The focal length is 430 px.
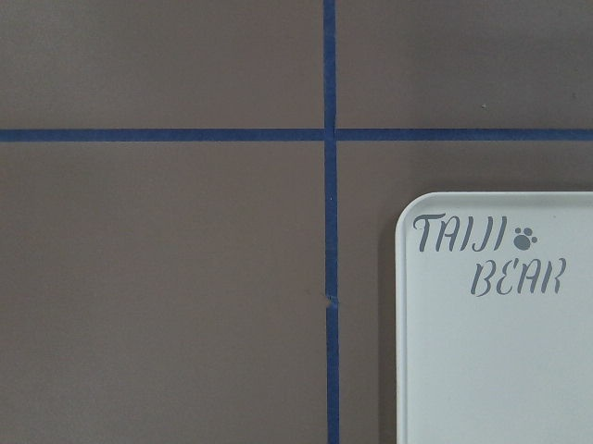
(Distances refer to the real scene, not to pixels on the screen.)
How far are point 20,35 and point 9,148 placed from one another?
90 mm

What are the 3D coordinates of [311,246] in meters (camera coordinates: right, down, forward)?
(0.012, 0.018, 0.350)

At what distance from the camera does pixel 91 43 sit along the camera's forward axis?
0.34 m

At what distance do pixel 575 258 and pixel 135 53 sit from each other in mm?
396

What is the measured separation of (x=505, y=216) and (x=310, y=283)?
0.555ft

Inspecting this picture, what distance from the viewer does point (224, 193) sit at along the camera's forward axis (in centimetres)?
34.7

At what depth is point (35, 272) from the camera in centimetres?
34.1

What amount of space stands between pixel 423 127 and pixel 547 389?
0.24 meters

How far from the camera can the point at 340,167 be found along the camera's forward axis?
0.35m

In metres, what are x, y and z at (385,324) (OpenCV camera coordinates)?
(0.073, 0.082, 0.353)

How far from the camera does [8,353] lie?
34.0 cm

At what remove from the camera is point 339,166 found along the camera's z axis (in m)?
0.35

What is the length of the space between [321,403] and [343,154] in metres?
0.20

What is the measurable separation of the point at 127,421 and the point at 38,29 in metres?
0.32

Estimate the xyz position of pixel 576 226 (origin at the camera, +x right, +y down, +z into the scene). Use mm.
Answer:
(232, 1, 357)

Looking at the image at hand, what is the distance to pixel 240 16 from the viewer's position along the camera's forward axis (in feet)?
1.13

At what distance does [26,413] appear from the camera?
34.1 centimetres

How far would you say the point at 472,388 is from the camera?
0.35 m
